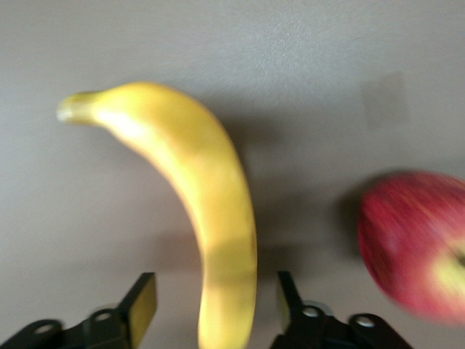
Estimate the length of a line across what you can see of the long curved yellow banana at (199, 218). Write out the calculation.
Actual span ≈ 14.0 cm
Opposite edges: (118, 87), (254, 307)
Span in pixels = √((254 - 118)² + (307 - 87)²) = 259 px
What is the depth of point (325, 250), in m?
0.185
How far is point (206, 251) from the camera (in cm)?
14.2
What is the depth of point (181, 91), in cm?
15.9
